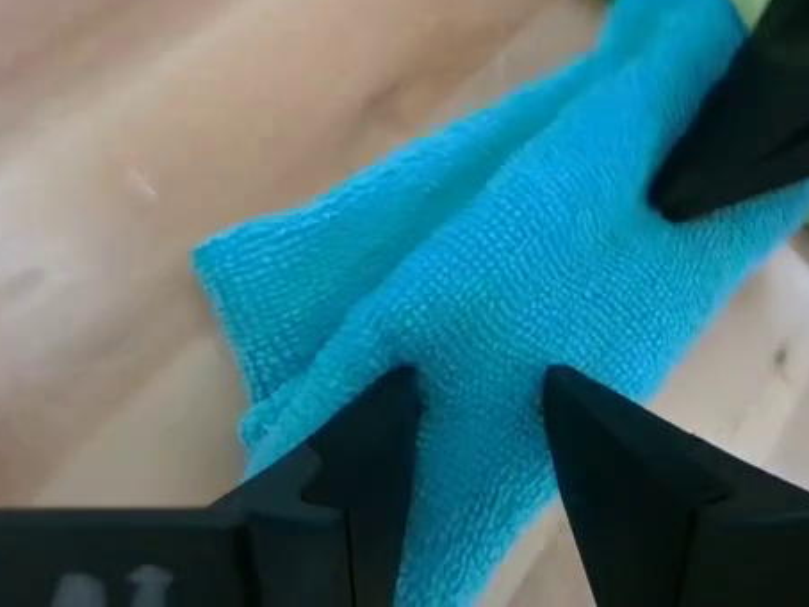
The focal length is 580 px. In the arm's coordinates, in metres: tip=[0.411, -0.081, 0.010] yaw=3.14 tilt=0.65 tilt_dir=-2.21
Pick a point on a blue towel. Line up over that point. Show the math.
Blue towel: pixel (483, 266)
Where the gripper would land: (469, 393)
Offset right in the picture ≈ 0.003 m
Offset up in the picture ≈ 0.025 m
Picture right, in the arm's axes = (cos(yaw), sin(yaw)) = (cos(3.14), sin(3.14)) = (-1.000, 0.002)
Picture up, in the arm's axes = (-sin(yaw), cos(yaw)) = (-0.002, -1.000)
Move = offset right · picture right + offset up · picture up = 0.003 · (-1.000, 0.002) + 0.025 · (-0.002, -1.000) = (-0.003, -0.025) m
New position = tip + move = (0.411, -0.081) + (-0.003, -0.025) = (0.408, -0.106) m
Distance to move = √((-0.003)² + (-0.025)²) = 0.025 m
Lined up before the move (within 0.02 m)? 0.025 ≥ 0.02, so no
